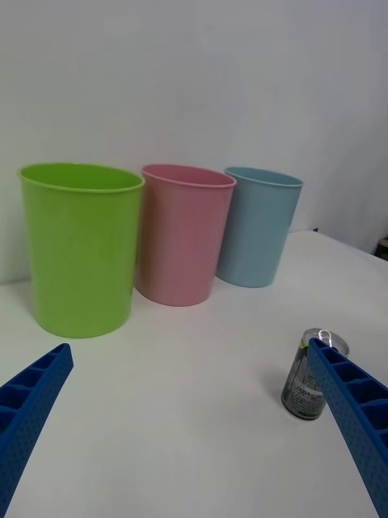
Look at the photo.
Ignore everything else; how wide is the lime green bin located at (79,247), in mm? 138mm
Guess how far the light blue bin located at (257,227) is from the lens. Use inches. 23.1in
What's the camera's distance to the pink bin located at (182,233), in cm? 48.9cm
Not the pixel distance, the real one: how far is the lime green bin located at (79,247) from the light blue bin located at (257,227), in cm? 32.9cm
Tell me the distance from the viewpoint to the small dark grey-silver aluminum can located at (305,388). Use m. 0.352m
